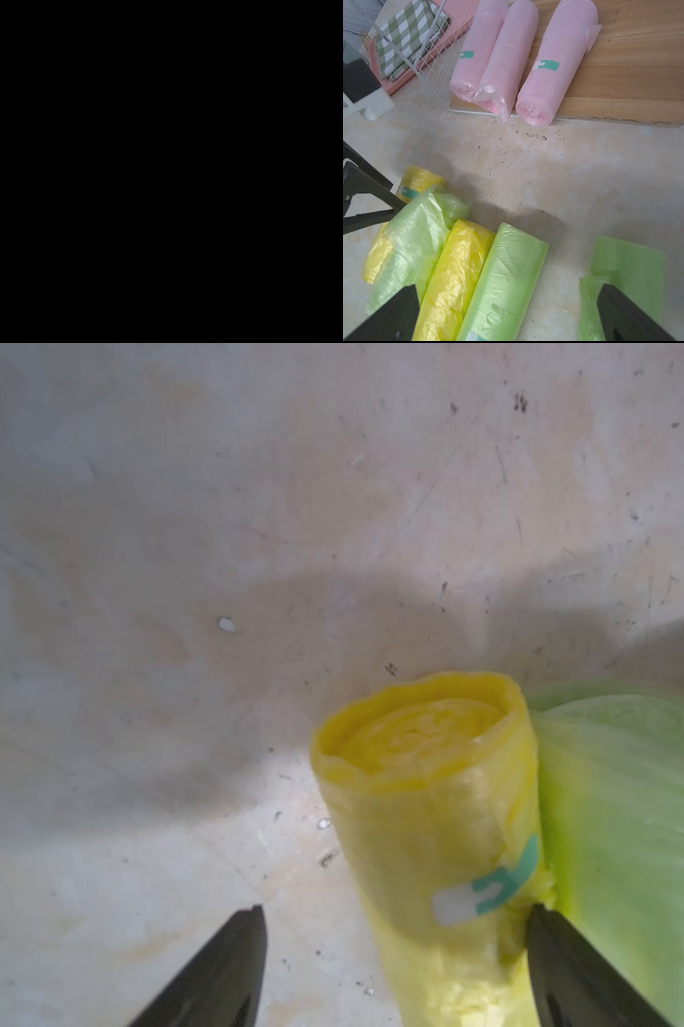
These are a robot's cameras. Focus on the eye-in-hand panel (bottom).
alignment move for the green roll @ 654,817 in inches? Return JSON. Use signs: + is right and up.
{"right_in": 2, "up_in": 1}
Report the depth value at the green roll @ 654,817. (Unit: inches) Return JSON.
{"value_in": 3}
